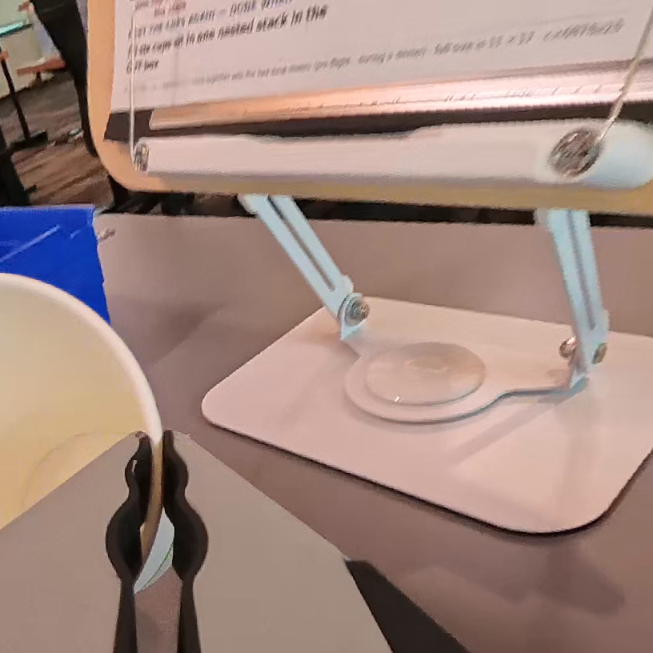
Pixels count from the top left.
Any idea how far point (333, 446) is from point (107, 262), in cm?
42.1 cm
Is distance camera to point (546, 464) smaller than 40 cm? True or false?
true
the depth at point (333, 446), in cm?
35.0 cm
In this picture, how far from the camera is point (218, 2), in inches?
12.4 in
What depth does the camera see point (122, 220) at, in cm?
78.9 cm
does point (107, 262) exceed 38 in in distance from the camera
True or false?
false
